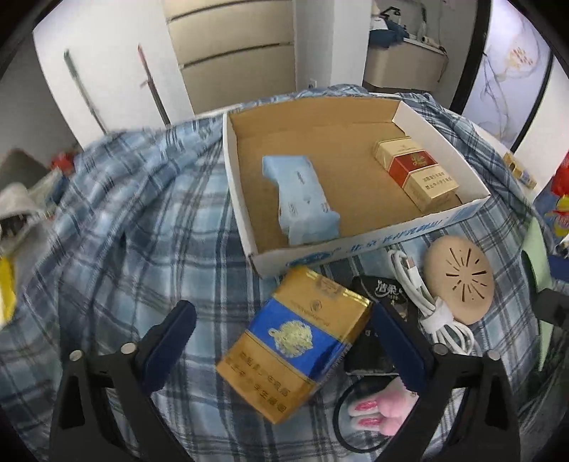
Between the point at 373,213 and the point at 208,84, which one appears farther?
the point at 208,84

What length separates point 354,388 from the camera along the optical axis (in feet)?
0.369

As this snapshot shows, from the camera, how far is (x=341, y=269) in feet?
0.512

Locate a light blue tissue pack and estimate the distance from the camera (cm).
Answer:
[302,199], 14.7 cm

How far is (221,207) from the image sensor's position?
0.632 feet

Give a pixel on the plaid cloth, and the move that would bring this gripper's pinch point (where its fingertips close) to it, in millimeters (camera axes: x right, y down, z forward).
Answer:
(142, 213), offset (-141, -61, 53)

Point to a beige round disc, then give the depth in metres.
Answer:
(459,281), 0.130 metres

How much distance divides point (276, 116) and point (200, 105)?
85.1 cm

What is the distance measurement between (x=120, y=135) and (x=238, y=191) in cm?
26.1

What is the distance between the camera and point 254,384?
0.099m

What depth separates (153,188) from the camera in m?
0.193

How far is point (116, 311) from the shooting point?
138 mm

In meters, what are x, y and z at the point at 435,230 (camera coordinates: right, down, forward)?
(0.142, -0.009, 0.171)

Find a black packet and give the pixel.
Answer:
(388, 295)

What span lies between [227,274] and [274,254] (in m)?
0.057

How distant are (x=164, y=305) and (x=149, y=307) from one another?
0.014 metres

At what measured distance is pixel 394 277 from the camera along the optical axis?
15.3cm

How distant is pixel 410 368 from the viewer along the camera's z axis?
0.062m

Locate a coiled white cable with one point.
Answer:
(437, 309)

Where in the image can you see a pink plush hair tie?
(377,412)

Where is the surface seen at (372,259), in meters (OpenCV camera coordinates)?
(0.068, 0.015, 0.160)

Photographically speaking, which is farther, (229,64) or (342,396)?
(229,64)

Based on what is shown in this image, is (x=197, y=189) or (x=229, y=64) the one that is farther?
(x=229, y=64)
